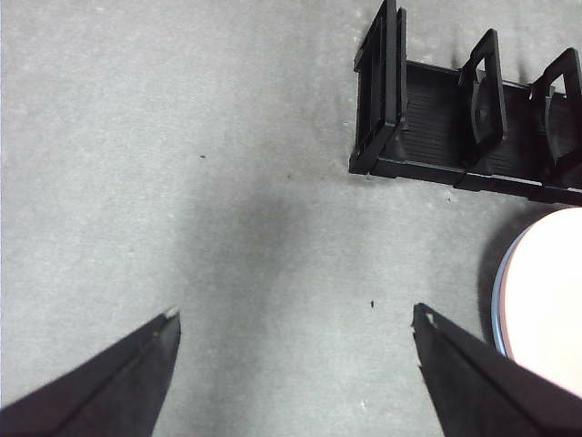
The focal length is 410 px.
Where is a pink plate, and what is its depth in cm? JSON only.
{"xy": [545, 292], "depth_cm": 36.2}
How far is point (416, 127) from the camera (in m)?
0.385
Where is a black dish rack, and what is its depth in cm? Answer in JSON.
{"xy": [454, 117], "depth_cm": 39.7}
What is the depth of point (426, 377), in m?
0.112
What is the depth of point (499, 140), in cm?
31.4
